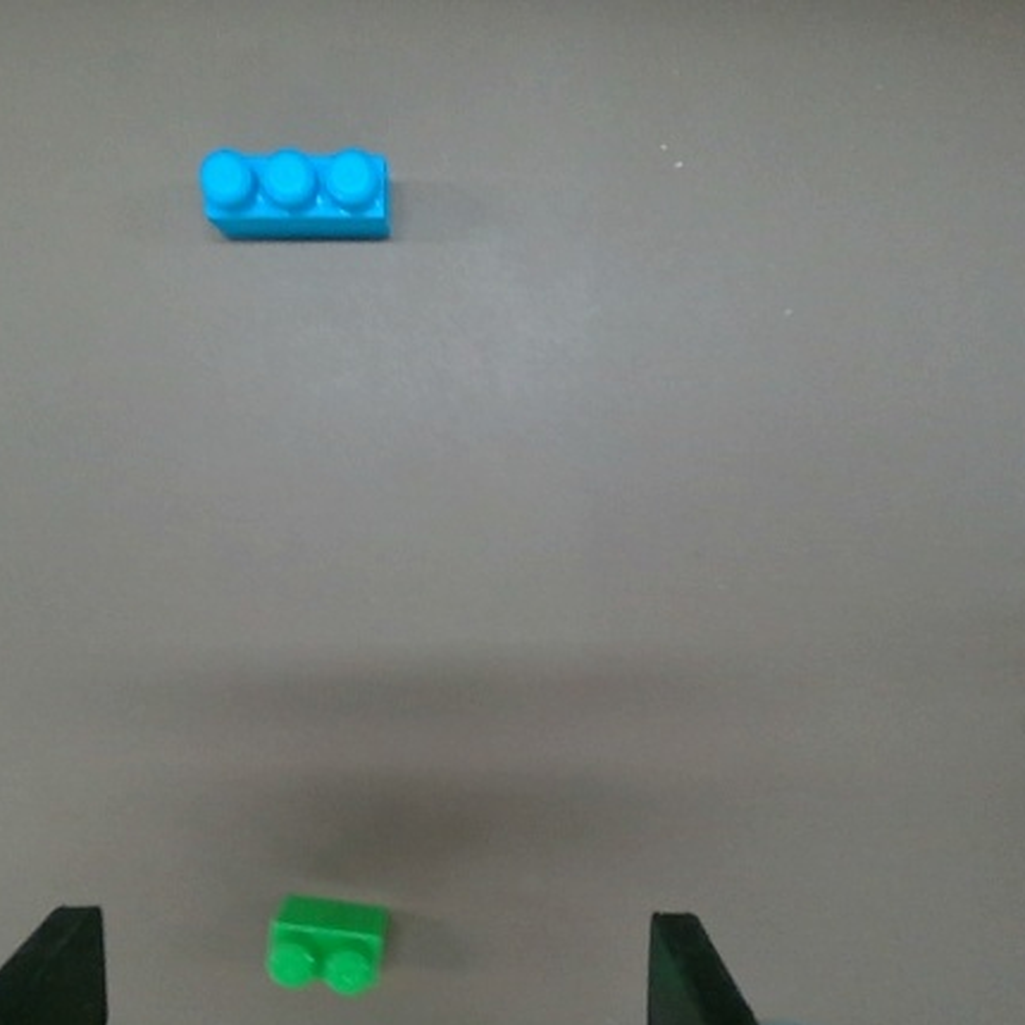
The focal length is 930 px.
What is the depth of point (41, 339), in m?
0.52
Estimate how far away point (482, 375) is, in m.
0.52
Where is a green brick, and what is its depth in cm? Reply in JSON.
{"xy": [325, 942], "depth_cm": 52.8}
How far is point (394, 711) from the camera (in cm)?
54.4
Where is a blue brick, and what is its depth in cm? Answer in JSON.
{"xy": [294, 194], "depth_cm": 47.5}
